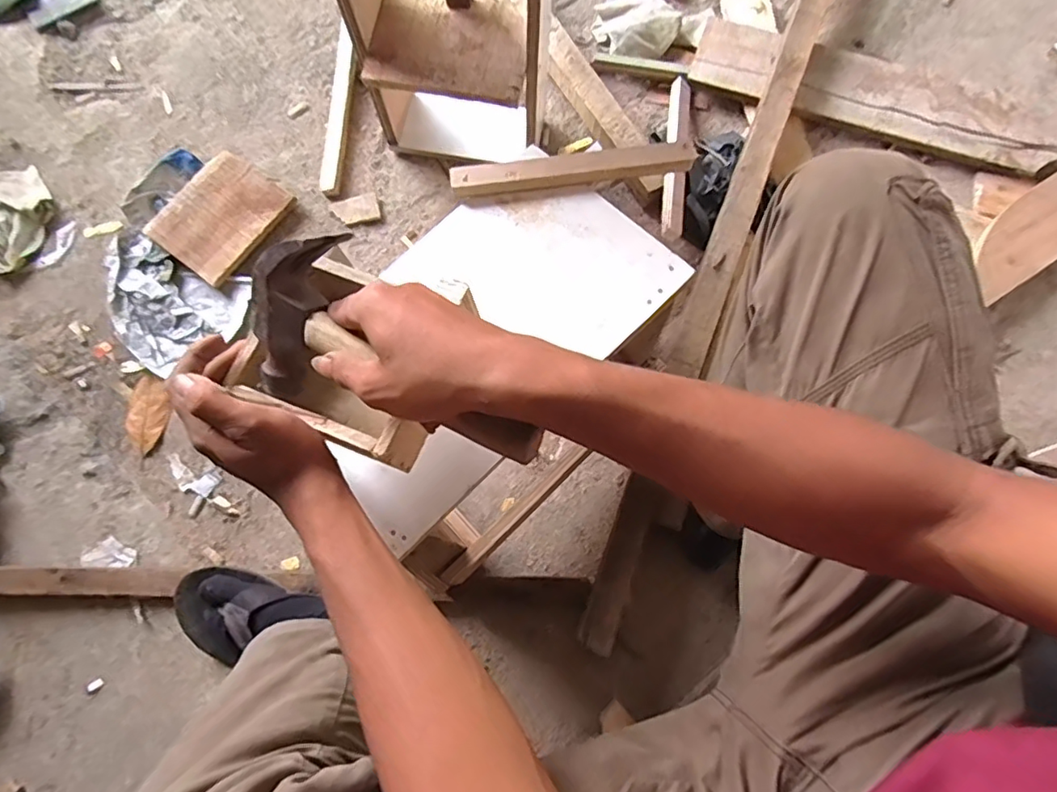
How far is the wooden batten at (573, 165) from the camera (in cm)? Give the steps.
Edge pixels: (450, 184), (696, 155)
True span ~ 25.2 cm
Span in pixels = sqrt((696 - 450)**2 + (184 - 155)**2) = 248 px
Focal length ~ 570 px
Depth = focal length * true span / span in pixels = 570 * 25.2 / 248 = 57.9 cm
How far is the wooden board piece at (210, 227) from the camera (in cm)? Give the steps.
Edge pixels: (262, 171), (178, 261)
True span ~ 18.5 cm
Span in pixels = sqrt((262 - 178)**2 + (261 - 171)**2) = 123 px
Depth = focal length * true span / span in pixels = 570 * 18.5 / 123 = 85.7 cm
